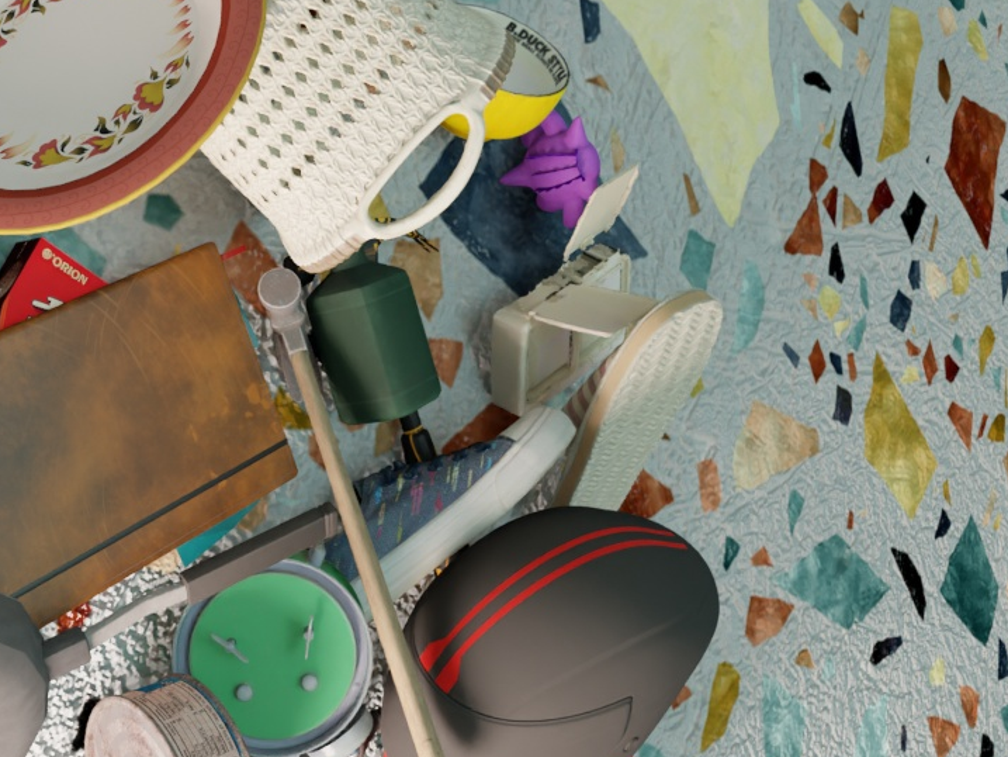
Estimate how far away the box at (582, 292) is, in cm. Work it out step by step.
Edges: (637, 179), (489, 361)
Real size across the line of sight ≈ 18.0 cm
Size in the image = √((637 − 489)² + (361 − 179)²) = 235 px
Focal length ≈ 1290 px
Depth = focal length × real size ÷ size in the image = 1290 × 18.0 ÷ 235 = 98.8 cm
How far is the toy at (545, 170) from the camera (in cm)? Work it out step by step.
Edges: (582, 121), (536, 202)
Real size across the line of sight ≈ 7.3 cm
Size in the image = √((582 − 536)² + (202 − 121)²) = 93 px
Depth = focal length × real size ÷ size in the image = 1290 × 7.3 ÷ 93 = 101.3 cm
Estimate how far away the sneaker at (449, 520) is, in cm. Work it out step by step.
Edges: (343, 578), (562, 411)
Real size across the line of sight ≈ 19.1 cm
Size in the image = √((562 − 343)² + (578 − 411)²) = 275 px
Depth = focal length × real size ÷ size in the image = 1290 × 19.1 ÷ 275 = 89.6 cm
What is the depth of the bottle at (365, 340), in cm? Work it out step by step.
Edges: (354, 256), (403, 417)
Real size across the line of sight ≈ 11.4 cm
Size in the image = √((403 − 354)² + (417 − 256)²) = 168 px
Depth = focal length × real size ÷ size in the image = 1290 × 11.4 ÷ 168 = 87.5 cm
